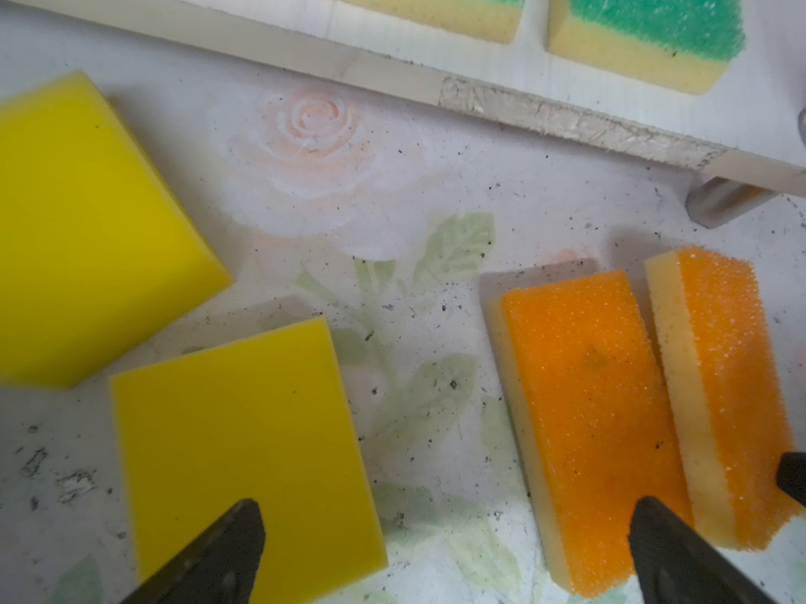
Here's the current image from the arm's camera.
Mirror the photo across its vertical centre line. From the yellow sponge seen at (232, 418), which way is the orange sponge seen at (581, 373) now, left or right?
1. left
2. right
1
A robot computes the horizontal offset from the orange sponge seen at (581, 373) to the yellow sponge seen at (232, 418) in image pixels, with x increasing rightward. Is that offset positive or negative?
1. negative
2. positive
1
